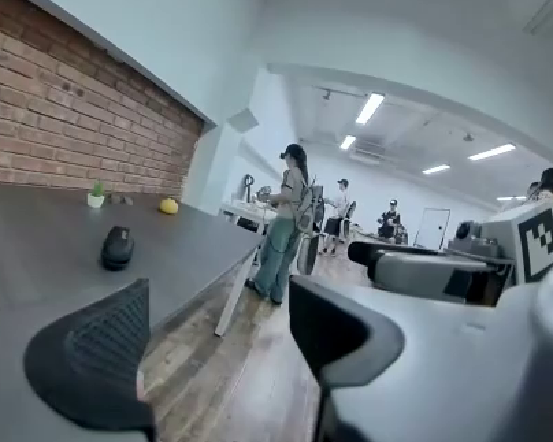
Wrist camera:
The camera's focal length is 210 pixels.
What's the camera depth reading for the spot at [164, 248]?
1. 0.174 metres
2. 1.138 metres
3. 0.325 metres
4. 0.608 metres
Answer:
4
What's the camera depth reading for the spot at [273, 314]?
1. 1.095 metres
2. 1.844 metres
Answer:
2
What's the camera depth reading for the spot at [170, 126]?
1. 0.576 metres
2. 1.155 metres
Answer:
2
